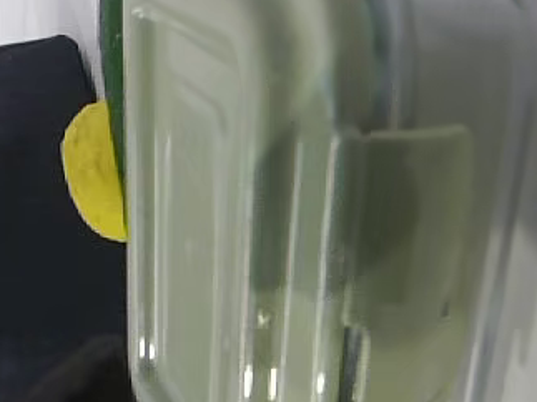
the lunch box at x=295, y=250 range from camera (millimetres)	132
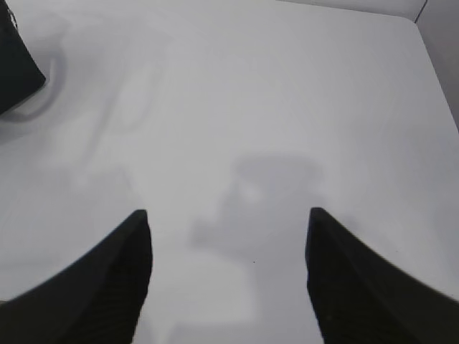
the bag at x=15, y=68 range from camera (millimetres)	422
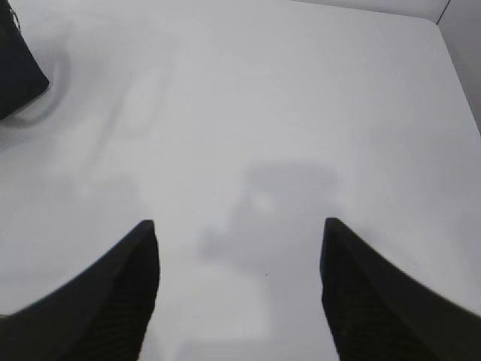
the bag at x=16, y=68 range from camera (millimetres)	419
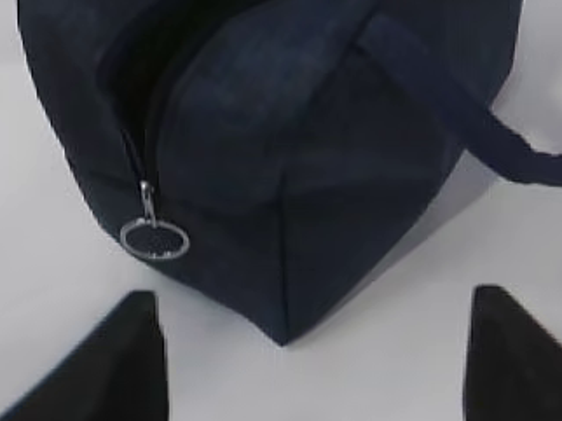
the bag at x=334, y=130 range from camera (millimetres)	301
